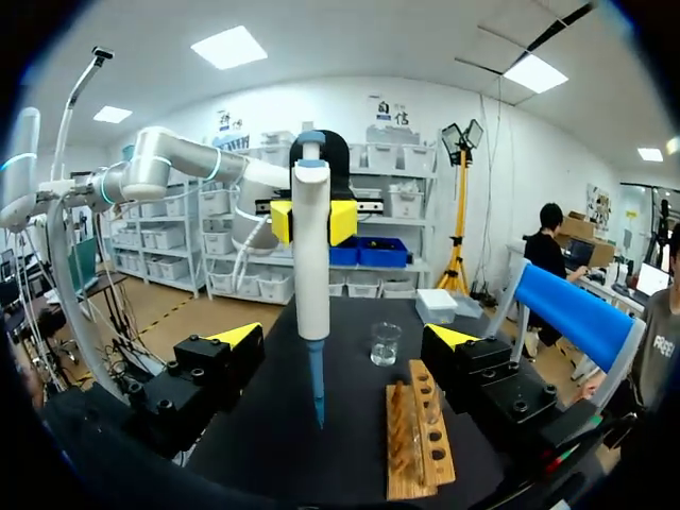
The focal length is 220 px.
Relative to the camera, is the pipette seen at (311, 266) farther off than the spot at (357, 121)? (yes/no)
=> no
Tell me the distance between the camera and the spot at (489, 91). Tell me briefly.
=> Approximately 6.0 feet.
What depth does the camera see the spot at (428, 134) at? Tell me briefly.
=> Depth: 7.1 feet.
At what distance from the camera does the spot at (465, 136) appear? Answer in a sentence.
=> It's roughly 4.6 feet from the lens.
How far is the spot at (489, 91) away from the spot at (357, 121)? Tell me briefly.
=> ~5.9 feet
